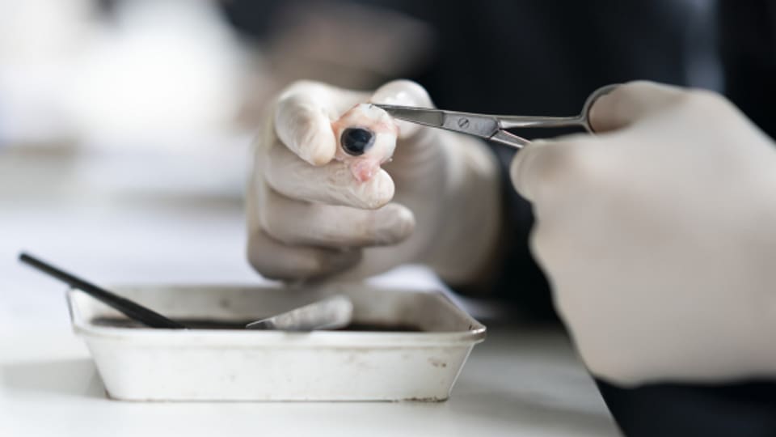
**wondering how long the white dissection tray @ x=278, y=358 is
[mm] Return JSON.**
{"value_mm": 174}

**Tell me the distance between the white latex glove @ x=364, y=212 and the eyeball specimen @ x=364, y=139. [mm] Return JSON.**
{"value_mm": 102}

**To pick up the eyeball specimen @ x=364, y=139, how wide is it across (mm)? Return JSON.**
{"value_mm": 27}

**Find the true width of the white latex glove @ x=364, y=212. [mm] Return JSON.**
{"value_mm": 101}

